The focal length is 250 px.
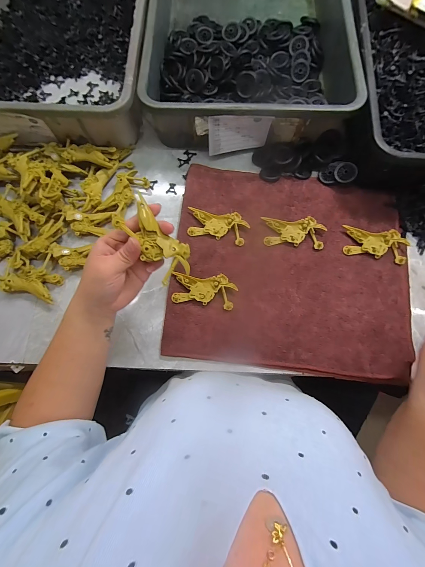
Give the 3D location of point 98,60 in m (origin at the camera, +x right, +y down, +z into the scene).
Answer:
(-0.239, -0.467, 0.523)

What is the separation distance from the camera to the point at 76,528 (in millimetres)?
173

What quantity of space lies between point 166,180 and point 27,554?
1.580 feet

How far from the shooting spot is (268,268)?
0.415 meters

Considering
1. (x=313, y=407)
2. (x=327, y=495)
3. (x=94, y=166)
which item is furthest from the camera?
(x=94, y=166)

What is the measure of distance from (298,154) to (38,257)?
481 millimetres

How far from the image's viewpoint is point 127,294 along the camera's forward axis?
0.317m

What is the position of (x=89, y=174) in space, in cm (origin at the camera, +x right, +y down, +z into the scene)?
(-22.2, -19.7, 44.9)

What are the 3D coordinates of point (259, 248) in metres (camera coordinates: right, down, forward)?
(0.079, -0.060, 0.424)

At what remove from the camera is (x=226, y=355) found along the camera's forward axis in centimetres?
38.6

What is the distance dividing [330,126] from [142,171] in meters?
0.350

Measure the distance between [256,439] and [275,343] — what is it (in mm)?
169

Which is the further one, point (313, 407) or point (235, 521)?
point (313, 407)

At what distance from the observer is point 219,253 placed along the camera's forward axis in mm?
423

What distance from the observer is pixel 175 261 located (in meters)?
0.290

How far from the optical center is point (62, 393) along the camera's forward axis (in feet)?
1.032

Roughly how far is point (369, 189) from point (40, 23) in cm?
76.4

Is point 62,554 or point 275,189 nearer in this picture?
point 62,554

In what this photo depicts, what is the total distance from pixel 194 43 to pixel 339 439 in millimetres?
713

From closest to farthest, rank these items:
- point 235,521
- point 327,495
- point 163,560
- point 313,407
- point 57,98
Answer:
1. point 163,560
2. point 235,521
3. point 327,495
4. point 313,407
5. point 57,98

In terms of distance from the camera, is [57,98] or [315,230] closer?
[315,230]

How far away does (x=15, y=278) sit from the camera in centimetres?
40.2

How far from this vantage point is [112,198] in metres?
0.439
